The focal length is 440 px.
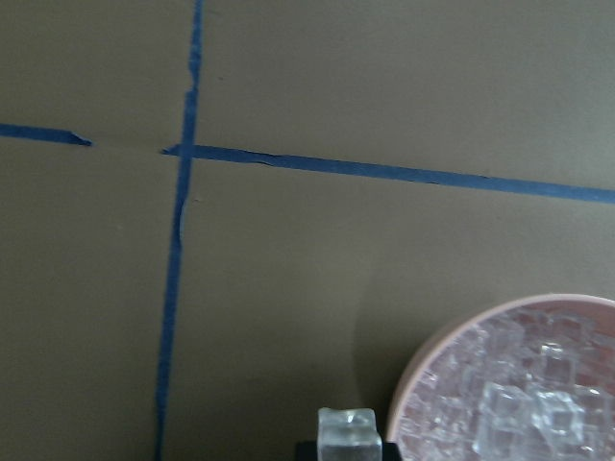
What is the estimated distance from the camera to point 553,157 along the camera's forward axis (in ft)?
1.12

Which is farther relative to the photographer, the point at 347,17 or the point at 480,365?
the point at 347,17

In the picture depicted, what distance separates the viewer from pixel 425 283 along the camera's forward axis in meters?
0.34

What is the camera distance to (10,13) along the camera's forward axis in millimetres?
346

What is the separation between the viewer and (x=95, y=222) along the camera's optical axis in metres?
0.35

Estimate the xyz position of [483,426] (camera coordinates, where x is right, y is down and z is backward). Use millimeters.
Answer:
(114, 129, -289)

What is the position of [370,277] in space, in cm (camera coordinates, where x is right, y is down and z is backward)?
(4.8, 3.7, -34.4)

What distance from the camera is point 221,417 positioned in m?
0.35

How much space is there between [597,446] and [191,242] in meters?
0.31

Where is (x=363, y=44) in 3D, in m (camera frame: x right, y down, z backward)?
(0.042, -0.142, -0.342)

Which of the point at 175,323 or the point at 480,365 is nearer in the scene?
the point at 480,365

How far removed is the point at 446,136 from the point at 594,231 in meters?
0.14

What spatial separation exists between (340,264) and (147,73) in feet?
0.69

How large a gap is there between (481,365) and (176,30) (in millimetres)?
330

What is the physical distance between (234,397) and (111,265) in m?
0.14

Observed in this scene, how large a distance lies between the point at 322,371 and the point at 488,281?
0.15 metres

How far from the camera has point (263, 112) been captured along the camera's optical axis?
0.34 meters

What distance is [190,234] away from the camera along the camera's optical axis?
0.34 m

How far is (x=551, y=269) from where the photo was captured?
0.34 meters

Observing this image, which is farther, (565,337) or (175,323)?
(175,323)

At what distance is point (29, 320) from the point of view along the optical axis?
1.142ft
